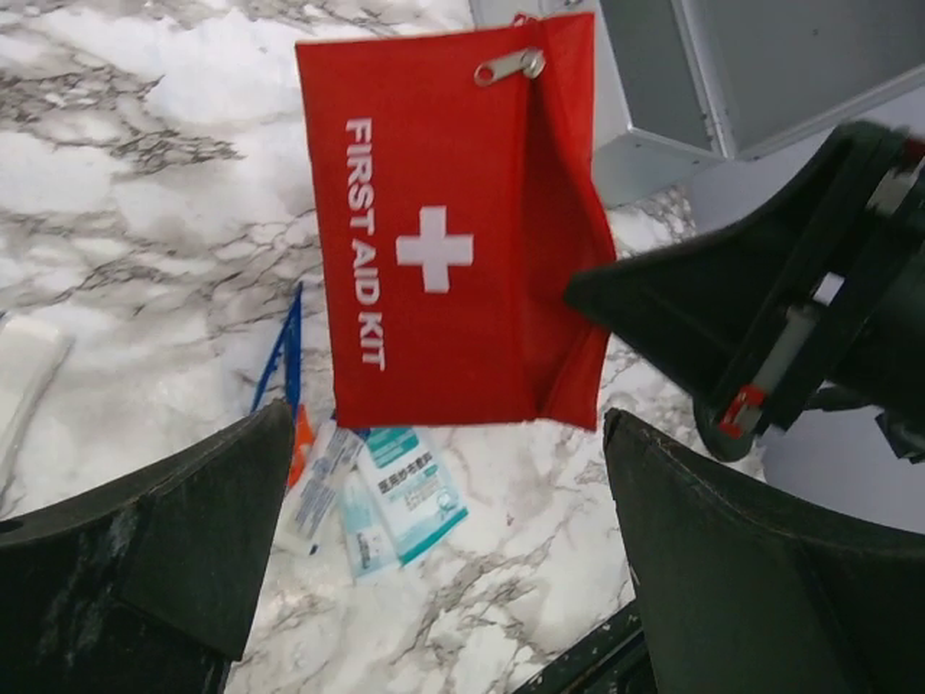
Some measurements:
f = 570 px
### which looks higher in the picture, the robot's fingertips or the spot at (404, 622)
the robot's fingertips

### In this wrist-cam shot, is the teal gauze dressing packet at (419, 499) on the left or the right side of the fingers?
left

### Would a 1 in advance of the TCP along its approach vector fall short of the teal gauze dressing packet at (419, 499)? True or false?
true

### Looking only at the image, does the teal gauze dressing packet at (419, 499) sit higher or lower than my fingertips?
lower

